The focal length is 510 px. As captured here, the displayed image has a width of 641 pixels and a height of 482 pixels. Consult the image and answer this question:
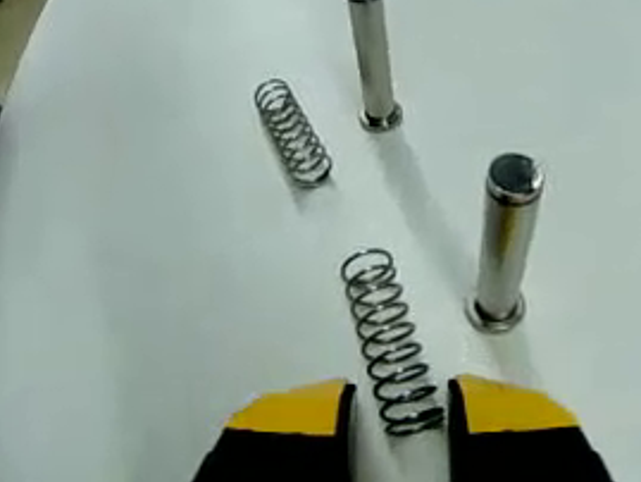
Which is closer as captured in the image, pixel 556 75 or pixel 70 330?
pixel 70 330

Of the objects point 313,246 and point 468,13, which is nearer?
point 313,246

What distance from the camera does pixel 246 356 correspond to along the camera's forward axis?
5.71 inches

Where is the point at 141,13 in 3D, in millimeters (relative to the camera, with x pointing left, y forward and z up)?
(124, 294, 143)

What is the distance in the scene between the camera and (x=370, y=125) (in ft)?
0.618

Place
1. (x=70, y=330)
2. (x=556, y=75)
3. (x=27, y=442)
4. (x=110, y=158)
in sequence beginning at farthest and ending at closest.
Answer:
(x=110, y=158)
(x=556, y=75)
(x=70, y=330)
(x=27, y=442)

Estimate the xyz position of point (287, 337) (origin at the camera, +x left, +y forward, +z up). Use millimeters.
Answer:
(10, 146, -28)

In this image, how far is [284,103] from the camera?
0.194 m

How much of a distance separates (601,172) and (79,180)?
0.212m

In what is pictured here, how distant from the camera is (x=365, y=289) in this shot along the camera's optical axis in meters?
0.149

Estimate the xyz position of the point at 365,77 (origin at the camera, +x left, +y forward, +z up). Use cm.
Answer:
(-1.5, 17.1, 5.8)

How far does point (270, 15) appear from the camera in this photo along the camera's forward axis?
10.11 inches

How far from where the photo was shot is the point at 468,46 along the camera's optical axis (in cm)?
20.8

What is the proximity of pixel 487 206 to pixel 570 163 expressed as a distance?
0.276 ft

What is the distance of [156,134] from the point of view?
21.4 centimetres

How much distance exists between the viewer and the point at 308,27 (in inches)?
9.50

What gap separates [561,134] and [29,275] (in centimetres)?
21.4

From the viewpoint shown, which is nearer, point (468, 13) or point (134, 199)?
point (134, 199)

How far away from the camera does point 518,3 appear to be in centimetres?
22.2

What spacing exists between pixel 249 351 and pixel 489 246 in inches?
3.04

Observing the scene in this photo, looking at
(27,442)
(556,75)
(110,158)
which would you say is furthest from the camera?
(110,158)

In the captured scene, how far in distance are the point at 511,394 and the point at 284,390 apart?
0.207 ft

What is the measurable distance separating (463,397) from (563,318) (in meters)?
0.047
